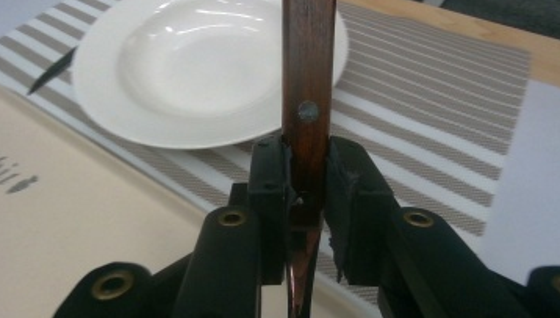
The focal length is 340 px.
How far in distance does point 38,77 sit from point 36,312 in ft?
0.69

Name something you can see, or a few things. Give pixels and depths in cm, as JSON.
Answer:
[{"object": "handle", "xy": [308, 55], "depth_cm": 8.4}, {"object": "plate", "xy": [177, 55], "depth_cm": 29.6}]

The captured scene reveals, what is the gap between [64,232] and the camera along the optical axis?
212 mm

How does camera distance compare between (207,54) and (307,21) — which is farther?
(207,54)

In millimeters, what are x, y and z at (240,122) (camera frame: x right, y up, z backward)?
(-26, 24, -224)

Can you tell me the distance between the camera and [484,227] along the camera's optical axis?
20.9cm

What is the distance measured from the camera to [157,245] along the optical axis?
20.6cm

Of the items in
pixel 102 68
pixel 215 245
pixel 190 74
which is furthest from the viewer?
pixel 190 74

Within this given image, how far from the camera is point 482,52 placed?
1.012ft

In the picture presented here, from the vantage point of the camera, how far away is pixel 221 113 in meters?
0.25

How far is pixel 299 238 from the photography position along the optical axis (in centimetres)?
9.2

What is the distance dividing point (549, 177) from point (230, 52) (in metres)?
0.25

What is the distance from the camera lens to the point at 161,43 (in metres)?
0.30

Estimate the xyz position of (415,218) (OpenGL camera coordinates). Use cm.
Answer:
(2.8, -1.2, -7.1)

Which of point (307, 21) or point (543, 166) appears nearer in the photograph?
point (307, 21)

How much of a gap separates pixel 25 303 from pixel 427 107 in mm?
294

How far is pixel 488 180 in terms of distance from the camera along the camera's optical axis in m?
0.23

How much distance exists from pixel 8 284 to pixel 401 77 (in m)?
0.31
